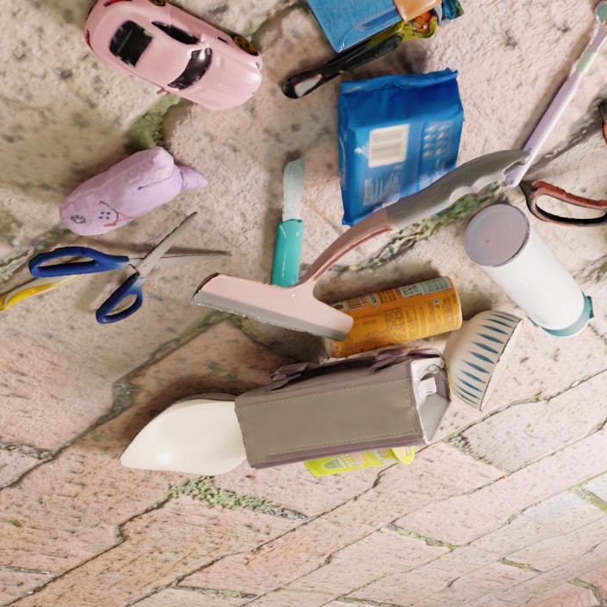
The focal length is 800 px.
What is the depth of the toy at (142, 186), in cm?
60.7
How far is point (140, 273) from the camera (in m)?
0.680
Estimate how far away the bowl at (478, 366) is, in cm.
91.5
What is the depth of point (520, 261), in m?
0.807
